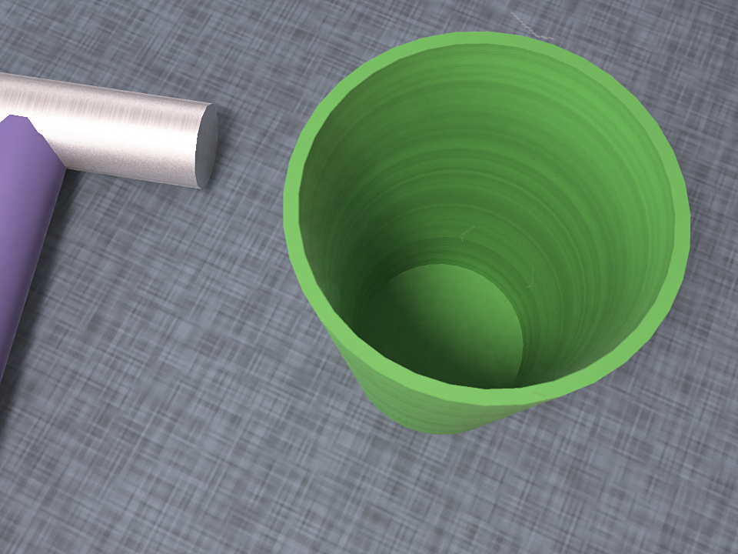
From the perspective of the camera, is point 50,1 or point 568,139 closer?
point 568,139

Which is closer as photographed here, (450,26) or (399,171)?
(399,171)

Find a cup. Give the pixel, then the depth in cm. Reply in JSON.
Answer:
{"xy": [483, 226], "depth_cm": 24.6}

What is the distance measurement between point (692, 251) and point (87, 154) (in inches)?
7.55

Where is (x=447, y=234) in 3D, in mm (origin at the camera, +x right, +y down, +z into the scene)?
(23, -12, 254)

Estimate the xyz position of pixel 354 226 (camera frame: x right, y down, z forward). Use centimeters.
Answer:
(-0.4, -1.3, 22.1)

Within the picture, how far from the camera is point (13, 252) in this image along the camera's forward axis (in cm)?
25.3

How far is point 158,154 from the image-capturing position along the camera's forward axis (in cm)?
26.2

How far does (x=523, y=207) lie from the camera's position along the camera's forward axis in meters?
0.229

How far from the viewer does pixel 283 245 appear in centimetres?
27.7

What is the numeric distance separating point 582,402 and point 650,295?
0.100 meters

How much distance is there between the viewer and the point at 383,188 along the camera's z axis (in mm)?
220

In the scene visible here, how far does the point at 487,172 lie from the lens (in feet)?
0.732

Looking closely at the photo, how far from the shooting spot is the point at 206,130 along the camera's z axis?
270mm

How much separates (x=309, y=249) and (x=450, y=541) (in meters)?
0.113

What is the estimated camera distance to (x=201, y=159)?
0.270 metres

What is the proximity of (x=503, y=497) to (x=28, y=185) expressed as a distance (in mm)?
167

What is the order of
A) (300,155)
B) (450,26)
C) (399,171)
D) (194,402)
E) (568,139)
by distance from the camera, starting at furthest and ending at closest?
(450,26), (194,402), (399,171), (568,139), (300,155)
